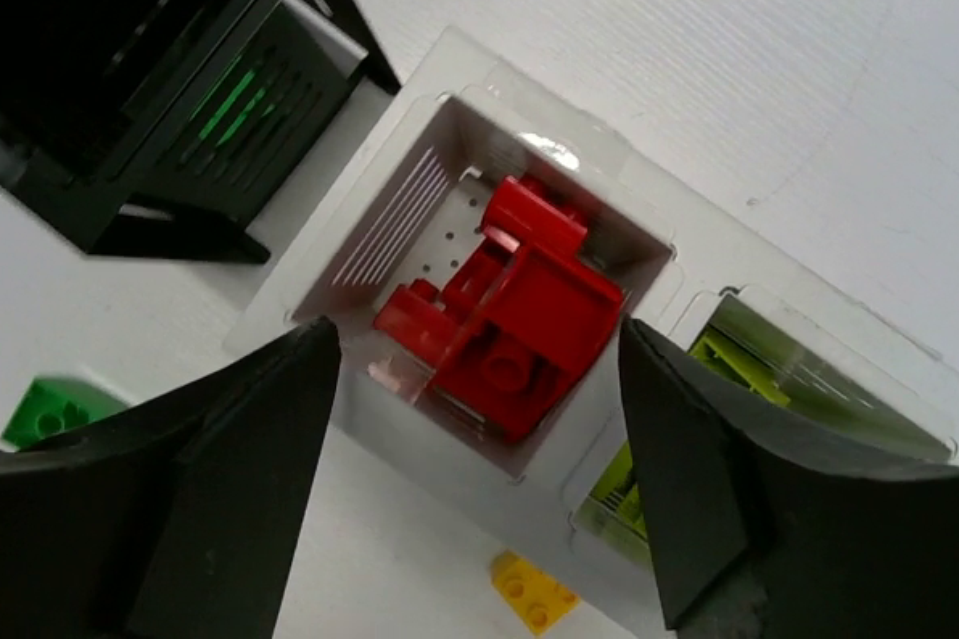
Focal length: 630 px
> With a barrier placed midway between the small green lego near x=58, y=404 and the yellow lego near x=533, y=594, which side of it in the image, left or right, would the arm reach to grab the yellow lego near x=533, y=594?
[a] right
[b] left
a
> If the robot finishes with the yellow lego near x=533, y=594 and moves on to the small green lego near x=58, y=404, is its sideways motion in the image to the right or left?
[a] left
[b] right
a
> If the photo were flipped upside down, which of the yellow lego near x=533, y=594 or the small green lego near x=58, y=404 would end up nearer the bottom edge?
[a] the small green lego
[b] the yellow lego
a
